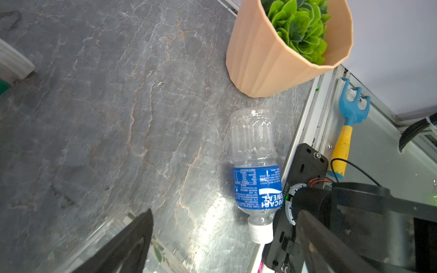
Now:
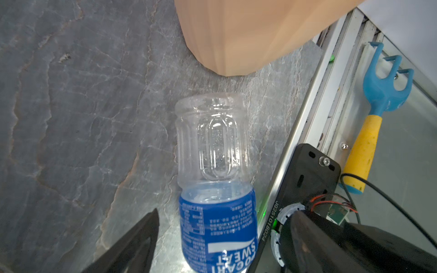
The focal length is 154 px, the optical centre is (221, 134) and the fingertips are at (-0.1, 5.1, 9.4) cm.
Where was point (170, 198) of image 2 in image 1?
[220, 175]
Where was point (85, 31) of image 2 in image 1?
[171, 68]
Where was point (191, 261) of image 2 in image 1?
[247, 203]
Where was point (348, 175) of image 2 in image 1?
[336, 159]
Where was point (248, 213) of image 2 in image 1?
[278, 175]
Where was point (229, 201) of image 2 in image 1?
[268, 166]
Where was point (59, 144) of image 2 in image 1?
[156, 137]
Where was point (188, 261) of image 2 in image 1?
[243, 204]
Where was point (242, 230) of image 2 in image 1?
[276, 183]
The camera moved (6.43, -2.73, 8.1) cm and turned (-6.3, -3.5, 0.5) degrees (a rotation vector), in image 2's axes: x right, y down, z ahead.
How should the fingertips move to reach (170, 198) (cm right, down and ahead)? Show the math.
In image 1: (220, 175)
Lens distortion: small
With the camera's turn undone = (220, 175) rotated by (6.3, 3.5, -0.5) degrees = (230, 157)
Parallax in x = 230 − 170 = 60 px
Pixels from centre = 230 − 221 = 9 px
Depth = (focal length × move right − pixels from centre × move ahead) / parallax = (154 × 6.43 − 9 × 8.1) / 60 = (990.22 − 72.9) / 60 = 917.32 / 60 = 15.3 cm
Right of the camera ≈ -5.0 cm
Down from the camera ≈ 6.0 cm
Offset = (right, down, depth) − fingertips = (-5.0, 6.0, 15.3) − (-0.1, 5.1, 9.4) = (-4.9, 0.9, 5.9) cm
Between the fingers? no
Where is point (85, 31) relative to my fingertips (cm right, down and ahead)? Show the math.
In image 1: (171, 68)
Lens distortion: small
With the camera's turn undone = (171, 68) rotated by (6.3, 3.5, -0.5) degrees = (178, 49)
Parallax in x = 178 − 85 = 93 px
Pixels from centre = 178 − 221 = -43 px
Depth = (focal length × move right − pixels from centre × move ahead) / parallax = (154 × 6.43 − (-43) × 8.1) / 93 = (990.22 − (-348.3)) / 93 = 1338.52 / 93 = 14.4 cm
Right of the camera ≈ -12.7 cm
Down from the camera ≈ -9.0 cm
Offset = (right, down, depth) − fingertips = (-12.7, -9.0, 14.4) − (-0.1, 5.1, 9.4) = (-12.6, -14.1, 5.0) cm
Between the fingers? no
